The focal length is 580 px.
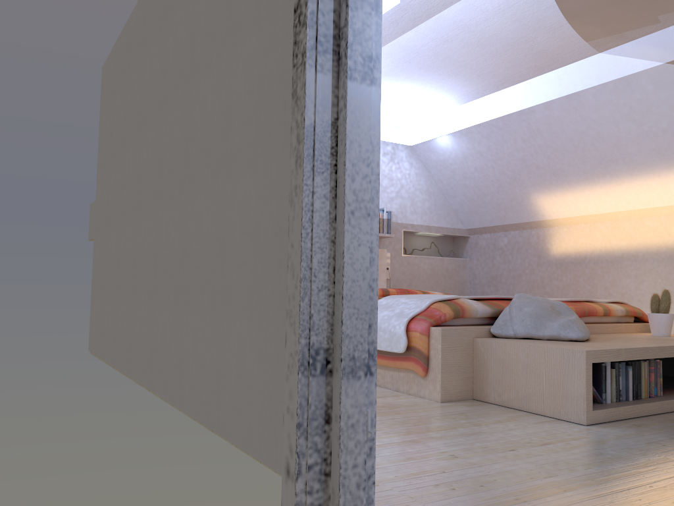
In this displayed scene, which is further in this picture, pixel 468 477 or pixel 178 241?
pixel 178 241

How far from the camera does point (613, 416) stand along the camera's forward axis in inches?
97.2

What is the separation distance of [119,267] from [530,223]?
425cm

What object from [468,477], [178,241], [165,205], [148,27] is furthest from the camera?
[148,27]

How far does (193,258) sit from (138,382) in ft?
3.73

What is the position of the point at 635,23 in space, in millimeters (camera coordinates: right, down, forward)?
(2028, -1558, 3966)

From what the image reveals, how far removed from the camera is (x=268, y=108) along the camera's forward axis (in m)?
1.91

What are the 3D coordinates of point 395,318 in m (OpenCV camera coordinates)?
(0.31, 0.35, 3.10)

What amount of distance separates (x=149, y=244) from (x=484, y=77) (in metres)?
3.26

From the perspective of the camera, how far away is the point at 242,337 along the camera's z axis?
78.8 inches

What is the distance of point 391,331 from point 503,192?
11.9 ft

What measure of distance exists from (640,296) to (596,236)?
0.70 m

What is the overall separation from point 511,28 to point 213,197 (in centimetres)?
279

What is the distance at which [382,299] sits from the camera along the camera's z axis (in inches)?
136

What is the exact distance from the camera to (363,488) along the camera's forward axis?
130cm

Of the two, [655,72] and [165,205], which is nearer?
[165,205]

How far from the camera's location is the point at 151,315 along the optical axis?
3.10 meters

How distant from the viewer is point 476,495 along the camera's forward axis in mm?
1522

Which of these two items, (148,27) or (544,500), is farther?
(148,27)

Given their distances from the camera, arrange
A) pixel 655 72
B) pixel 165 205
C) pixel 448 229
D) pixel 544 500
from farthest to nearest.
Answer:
1. pixel 448 229
2. pixel 655 72
3. pixel 165 205
4. pixel 544 500

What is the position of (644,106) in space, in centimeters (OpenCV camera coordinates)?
(238, -113, 451)

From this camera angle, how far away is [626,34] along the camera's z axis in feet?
13.6

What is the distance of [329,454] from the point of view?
1.29 meters
